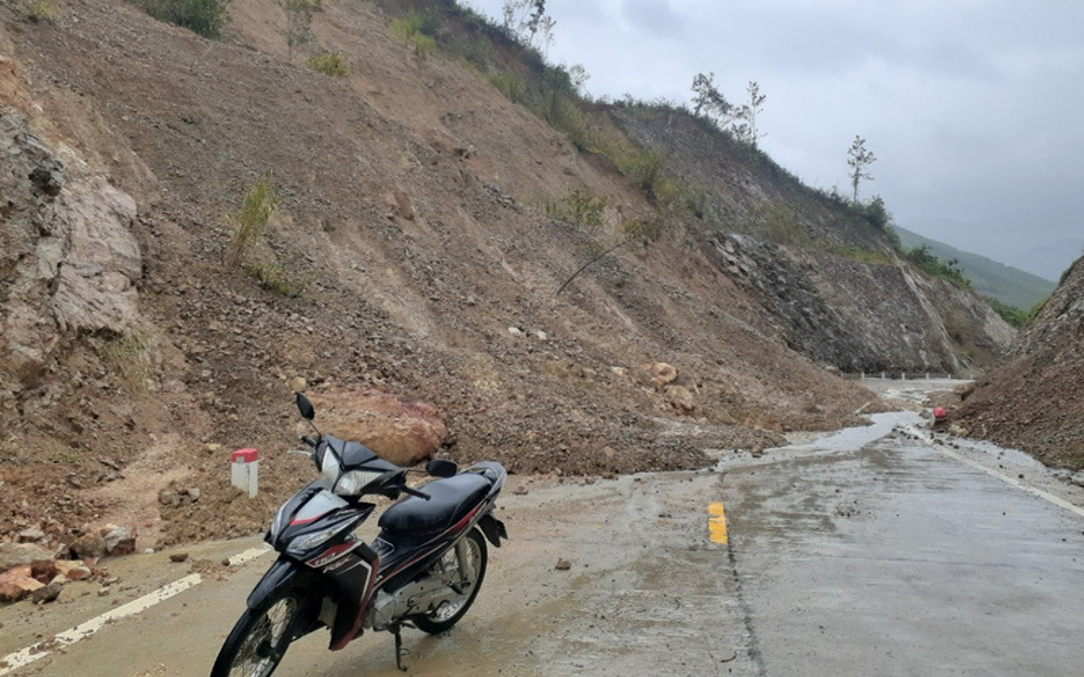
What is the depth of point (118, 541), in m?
5.912
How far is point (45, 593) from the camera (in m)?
4.785
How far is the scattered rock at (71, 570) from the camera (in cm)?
529.5
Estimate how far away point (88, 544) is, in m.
5.801
